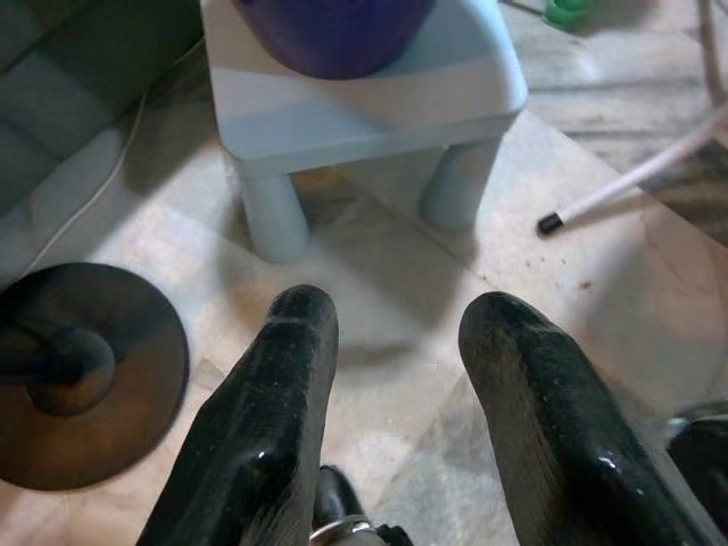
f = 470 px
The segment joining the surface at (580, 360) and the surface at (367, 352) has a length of 610 millimetres.
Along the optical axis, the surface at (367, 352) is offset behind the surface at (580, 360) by 600 millimetres.
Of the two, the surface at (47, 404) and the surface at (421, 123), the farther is the surface at (47, 404).
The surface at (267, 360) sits 68 millimetres from the camera.
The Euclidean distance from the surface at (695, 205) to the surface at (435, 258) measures 465 millimetres.
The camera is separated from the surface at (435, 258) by 710 millimetres.
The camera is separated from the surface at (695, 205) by 770 millimetres.
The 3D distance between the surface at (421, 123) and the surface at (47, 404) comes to 595 millimetres.
